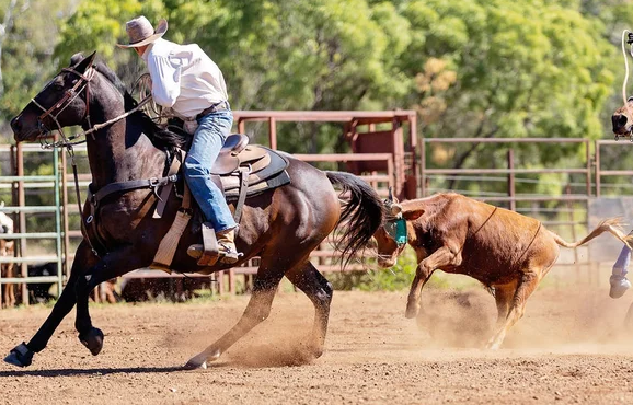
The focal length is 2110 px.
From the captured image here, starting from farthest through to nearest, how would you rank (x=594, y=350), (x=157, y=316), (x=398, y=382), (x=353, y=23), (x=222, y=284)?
(x=353, y=23), (x=222, y=284), (x=157, y=316), (x=594, y=350), (x=398, y=382)

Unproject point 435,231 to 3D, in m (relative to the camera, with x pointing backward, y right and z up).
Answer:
(-18.36, 1.03, -0.25)

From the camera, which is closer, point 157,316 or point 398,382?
point 398,382

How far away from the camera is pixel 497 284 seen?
18.8 meters

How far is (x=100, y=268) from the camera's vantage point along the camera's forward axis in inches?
557

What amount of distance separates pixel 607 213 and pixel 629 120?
51.3 ft

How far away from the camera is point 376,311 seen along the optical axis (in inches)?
944

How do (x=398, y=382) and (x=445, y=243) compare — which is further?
(x=445, y=243)

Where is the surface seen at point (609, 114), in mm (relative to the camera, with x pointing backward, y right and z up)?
(-60390, 8390, 2525)

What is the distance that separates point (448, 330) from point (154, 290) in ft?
29.9

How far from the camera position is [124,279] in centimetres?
2708

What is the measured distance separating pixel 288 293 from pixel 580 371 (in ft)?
46.8

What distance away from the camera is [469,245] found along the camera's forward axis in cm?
1847

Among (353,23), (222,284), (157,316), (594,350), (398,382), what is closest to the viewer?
(398,382)

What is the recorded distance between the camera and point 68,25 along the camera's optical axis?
42.9 metres

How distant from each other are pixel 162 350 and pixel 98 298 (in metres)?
8.87

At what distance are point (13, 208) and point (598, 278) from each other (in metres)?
9.62

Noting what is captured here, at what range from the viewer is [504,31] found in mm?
46119

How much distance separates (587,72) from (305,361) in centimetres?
3231

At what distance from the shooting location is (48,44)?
7033 centimetres

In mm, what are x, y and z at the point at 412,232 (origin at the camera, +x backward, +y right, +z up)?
(-18404, 836, -263)

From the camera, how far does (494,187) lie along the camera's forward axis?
5368 centimetres

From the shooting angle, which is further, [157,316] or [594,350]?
[157,316]
